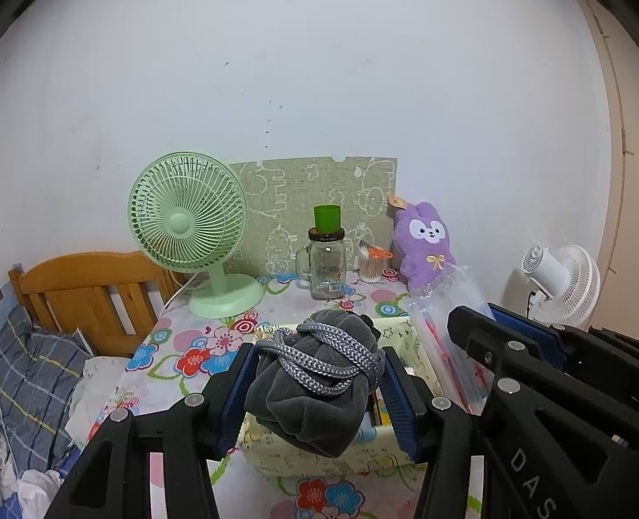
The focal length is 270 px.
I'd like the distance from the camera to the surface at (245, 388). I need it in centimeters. 8.9
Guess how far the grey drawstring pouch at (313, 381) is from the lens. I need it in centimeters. 8.1
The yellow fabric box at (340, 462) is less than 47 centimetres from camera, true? Yes
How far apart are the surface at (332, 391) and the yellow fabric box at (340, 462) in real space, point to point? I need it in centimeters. 17.9
